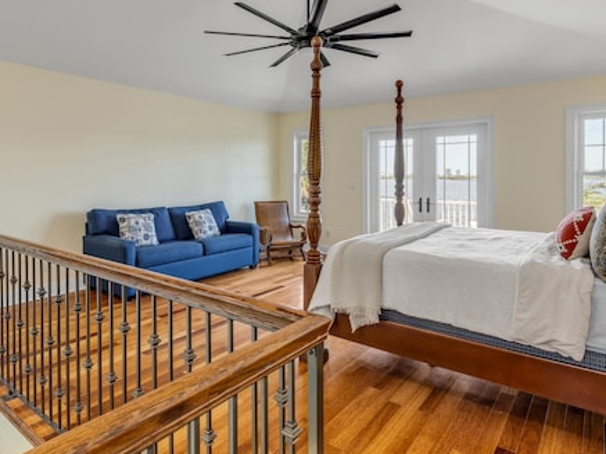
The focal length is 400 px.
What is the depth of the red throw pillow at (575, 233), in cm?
218.4
